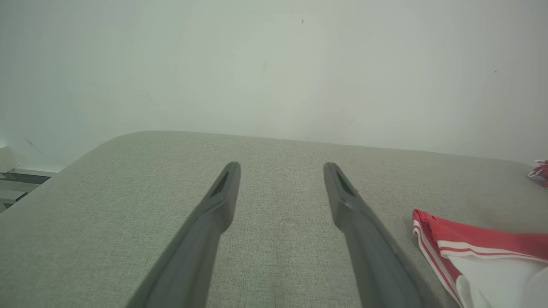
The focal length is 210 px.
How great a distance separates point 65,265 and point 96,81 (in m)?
0.578

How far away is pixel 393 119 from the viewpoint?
0.619 meters

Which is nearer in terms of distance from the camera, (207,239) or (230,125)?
(207,239)

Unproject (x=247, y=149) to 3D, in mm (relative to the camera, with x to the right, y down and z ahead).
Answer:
(-48, 4, 393)

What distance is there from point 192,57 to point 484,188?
68.6 centimetres

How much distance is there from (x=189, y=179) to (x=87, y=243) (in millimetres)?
130

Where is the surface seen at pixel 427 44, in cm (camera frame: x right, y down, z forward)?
(40.4, -27.1, 52.6)

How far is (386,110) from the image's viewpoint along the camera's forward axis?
1.990ft

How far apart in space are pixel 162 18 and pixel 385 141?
0.713 m

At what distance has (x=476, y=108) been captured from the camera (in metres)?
0.599

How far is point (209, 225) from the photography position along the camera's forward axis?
0.072 meters

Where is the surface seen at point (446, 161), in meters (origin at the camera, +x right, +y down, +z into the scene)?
(0.374, 0.029, 0.437)

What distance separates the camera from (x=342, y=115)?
0.614 metres

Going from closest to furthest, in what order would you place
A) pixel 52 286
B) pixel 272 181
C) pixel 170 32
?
pixel 52 286, pixel 272 181, pixel 170 32

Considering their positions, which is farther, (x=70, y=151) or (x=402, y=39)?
(x=70, y=151)

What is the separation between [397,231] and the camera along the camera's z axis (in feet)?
0.798

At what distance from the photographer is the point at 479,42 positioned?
20.52 inches

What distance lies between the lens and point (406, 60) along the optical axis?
54.5 cm

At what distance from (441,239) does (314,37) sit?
19.44 inches

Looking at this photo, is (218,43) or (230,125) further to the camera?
(230,125)

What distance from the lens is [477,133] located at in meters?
0.637

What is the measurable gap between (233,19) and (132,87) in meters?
0.341

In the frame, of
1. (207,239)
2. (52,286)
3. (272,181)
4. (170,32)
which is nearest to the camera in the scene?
(207,239)
